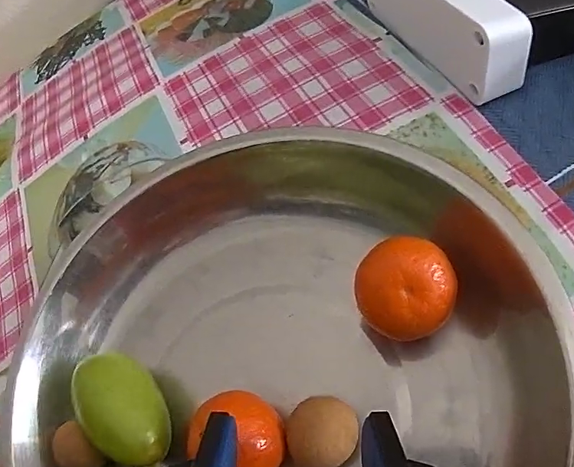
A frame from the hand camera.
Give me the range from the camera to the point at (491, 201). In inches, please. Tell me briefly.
Looking through the camera, the point at (491, 201) is about 6.1 inches away.
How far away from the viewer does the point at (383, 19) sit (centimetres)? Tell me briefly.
In this image, the depth of the point at (383, 19) is roughly 26.7 centimetres.
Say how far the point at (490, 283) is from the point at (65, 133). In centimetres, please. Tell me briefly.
As the crow flies, the point at (490, 283) to the point at (65, 133) is 28.5 centimetres.
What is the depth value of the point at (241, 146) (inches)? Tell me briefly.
From where the picture was taken, the point at (241, 146) is about 8.0 inches away.
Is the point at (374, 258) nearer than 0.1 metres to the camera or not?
no
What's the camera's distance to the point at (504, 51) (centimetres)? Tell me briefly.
The point at (504, 51) is at a depth of 19.0 centimetres.
